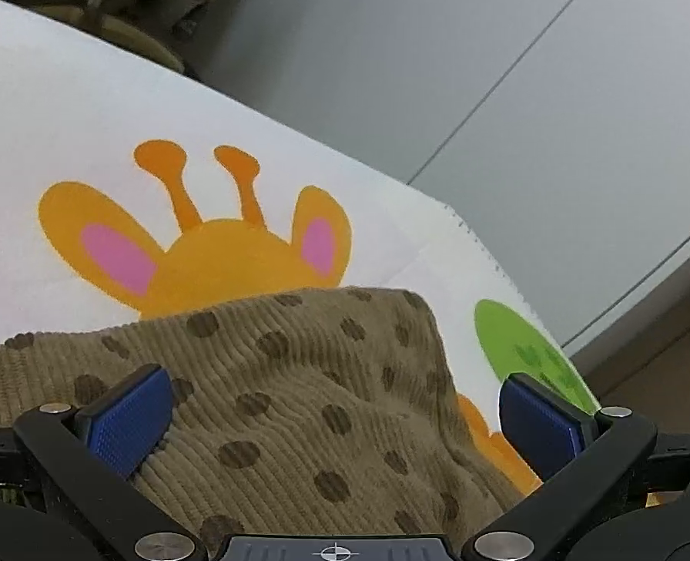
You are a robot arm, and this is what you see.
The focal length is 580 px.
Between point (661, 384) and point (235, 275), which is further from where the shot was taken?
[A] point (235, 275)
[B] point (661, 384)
[B]
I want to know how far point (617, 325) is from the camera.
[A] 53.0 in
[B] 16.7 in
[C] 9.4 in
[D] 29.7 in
[D]
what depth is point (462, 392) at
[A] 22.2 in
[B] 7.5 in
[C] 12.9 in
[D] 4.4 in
[C]
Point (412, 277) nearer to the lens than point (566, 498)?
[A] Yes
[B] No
[B]
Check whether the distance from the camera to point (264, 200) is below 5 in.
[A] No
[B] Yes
[A]
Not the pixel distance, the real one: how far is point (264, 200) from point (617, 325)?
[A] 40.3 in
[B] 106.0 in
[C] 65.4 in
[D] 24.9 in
[D]
